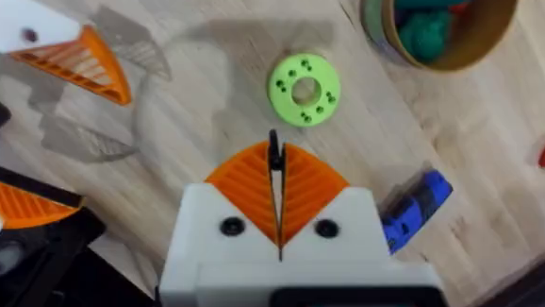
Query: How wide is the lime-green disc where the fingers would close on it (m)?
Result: 0.089 m
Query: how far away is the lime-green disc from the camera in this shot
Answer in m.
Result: 0.418 m
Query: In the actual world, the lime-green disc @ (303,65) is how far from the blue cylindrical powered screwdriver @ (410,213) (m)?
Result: 0.255 m
